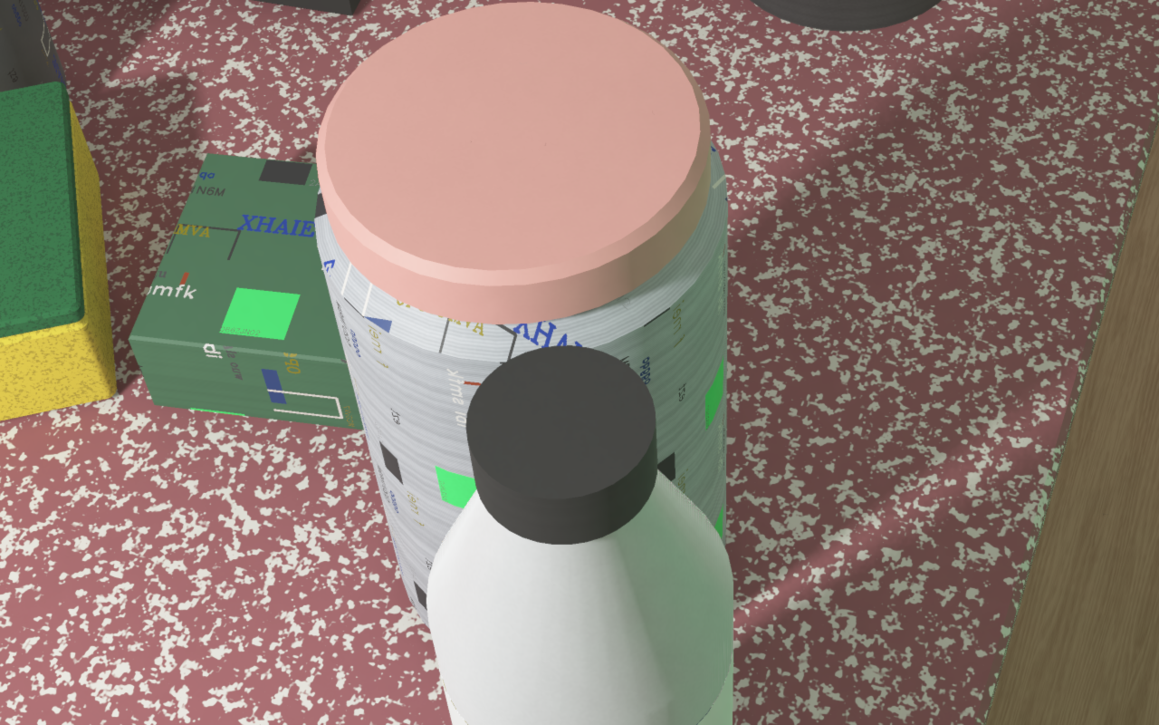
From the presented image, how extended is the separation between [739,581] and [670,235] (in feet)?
0.479

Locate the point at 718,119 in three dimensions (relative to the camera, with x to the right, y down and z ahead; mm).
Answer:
(42, -74, 570)

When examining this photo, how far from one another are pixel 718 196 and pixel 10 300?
0.213m

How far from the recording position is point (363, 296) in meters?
0.359

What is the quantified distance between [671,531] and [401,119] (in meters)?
0.104

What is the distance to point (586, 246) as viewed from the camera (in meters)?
0.340

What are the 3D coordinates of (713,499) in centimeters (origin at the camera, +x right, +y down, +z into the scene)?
(3.1, 3.2, 43.0)

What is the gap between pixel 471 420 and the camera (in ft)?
0.967

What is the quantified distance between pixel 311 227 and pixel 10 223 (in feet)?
0.266

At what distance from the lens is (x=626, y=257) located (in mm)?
342

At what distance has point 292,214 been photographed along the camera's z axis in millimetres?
514

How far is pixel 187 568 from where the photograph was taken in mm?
481

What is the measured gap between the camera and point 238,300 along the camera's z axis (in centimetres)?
49.6

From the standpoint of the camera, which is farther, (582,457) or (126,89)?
(126,89)

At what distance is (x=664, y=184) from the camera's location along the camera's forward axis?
1.142 feet

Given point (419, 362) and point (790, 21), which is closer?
point (419, 362)

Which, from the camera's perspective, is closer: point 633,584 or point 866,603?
point 633,584
